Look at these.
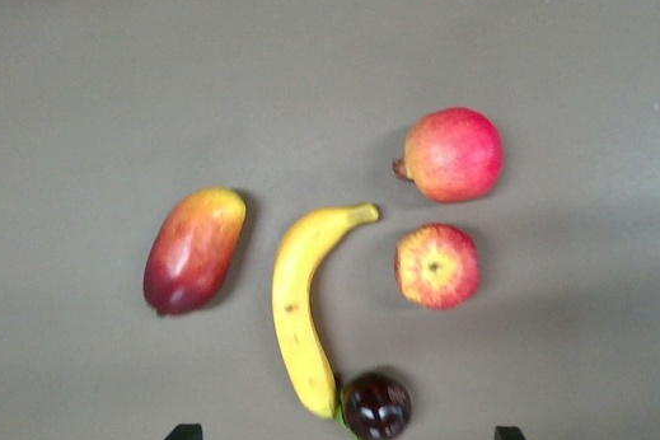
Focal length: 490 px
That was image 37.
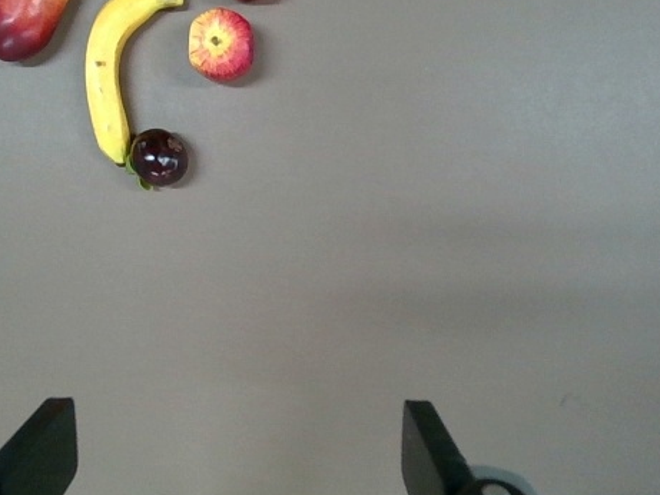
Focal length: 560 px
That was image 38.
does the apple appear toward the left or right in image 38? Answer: Left
